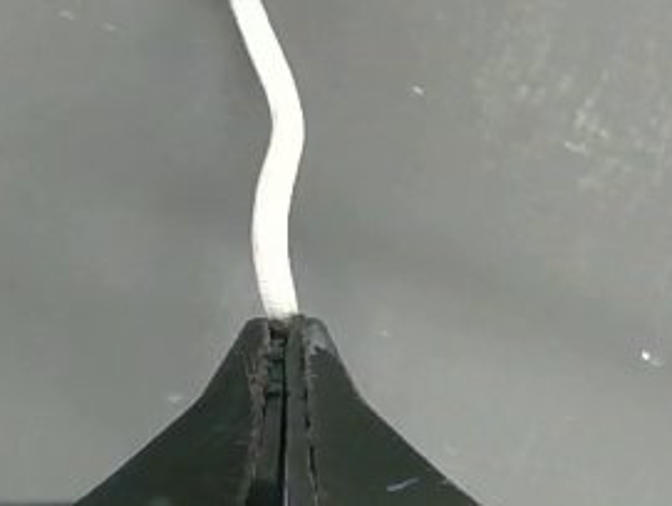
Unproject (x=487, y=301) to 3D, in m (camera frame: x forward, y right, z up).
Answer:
(0.199, 0.030, -0.010)

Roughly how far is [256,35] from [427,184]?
0.145 ft

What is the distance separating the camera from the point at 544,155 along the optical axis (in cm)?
19.0

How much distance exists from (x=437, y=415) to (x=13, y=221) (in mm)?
97

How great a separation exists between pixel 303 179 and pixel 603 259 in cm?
6.2

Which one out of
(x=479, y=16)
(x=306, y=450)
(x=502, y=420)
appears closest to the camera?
(x=306, y=450)

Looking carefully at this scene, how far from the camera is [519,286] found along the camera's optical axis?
19.8 cm

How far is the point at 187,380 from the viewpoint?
8.07 inches

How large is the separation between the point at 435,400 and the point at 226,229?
5.6cm

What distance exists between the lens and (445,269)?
197 millimetres

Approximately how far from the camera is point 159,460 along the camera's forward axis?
0.301 ft

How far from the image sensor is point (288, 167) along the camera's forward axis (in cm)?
19.1

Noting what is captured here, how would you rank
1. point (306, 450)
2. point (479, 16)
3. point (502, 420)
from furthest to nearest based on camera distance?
point (502, 420), point (479, 16), point (306, 450)

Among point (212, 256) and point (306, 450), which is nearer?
point (306, 450)

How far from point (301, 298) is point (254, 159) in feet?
0.099

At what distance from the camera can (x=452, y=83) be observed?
0.613 ft

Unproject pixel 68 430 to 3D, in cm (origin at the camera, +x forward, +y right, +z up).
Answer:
(20.9, -5.8, -3.8)

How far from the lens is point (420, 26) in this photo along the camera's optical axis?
0.184 m

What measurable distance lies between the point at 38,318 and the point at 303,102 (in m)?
0.072

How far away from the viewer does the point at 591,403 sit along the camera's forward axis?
0.671 feet

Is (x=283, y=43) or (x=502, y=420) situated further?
(x=502, y=420)

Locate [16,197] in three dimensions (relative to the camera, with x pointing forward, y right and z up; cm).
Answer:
(19.5, -6.6, 1.1)
